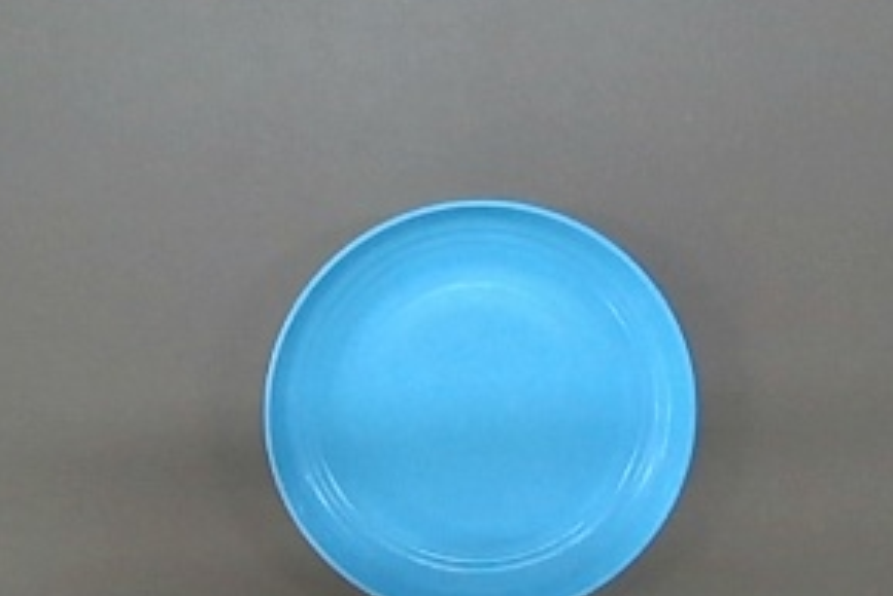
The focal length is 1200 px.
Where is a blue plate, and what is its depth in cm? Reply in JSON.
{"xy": [480, 393], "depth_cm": 56.6}
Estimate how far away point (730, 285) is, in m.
0.565
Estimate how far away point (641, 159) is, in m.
0.558
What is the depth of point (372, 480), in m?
0.569
